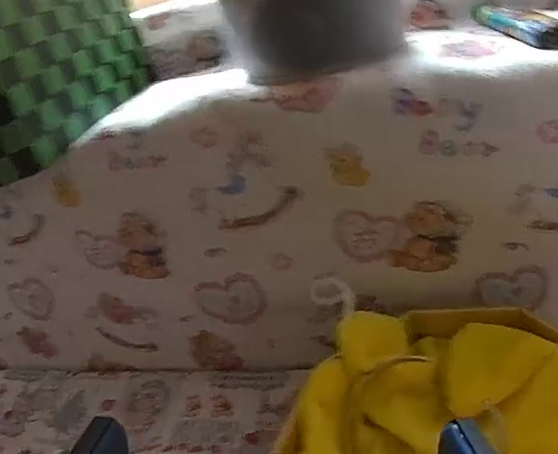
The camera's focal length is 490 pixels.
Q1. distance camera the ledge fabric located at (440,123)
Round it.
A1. 16 cm

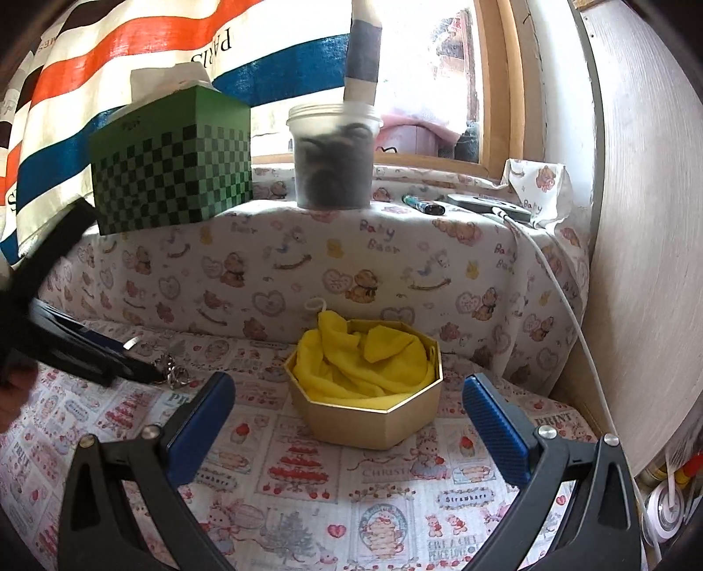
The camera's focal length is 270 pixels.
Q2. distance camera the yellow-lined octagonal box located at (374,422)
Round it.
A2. 15 cm

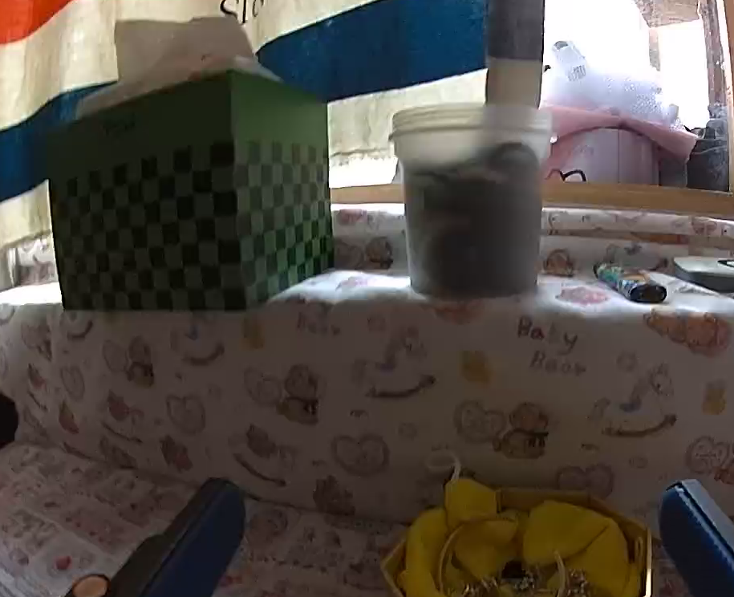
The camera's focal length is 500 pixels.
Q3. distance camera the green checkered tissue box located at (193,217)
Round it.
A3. 26 cm

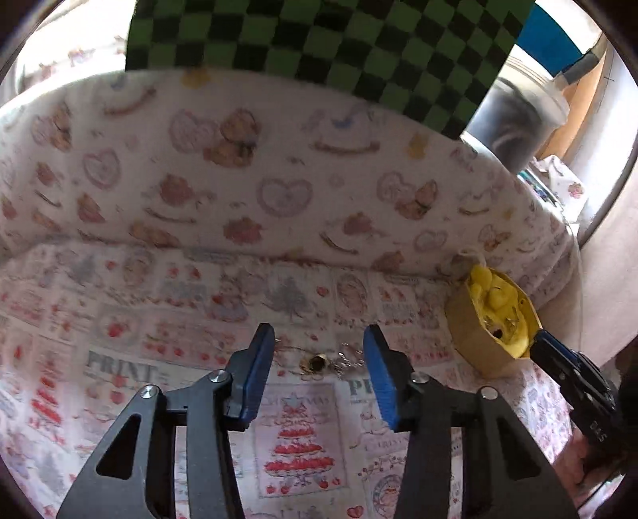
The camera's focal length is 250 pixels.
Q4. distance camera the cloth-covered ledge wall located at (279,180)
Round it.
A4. 14 cm

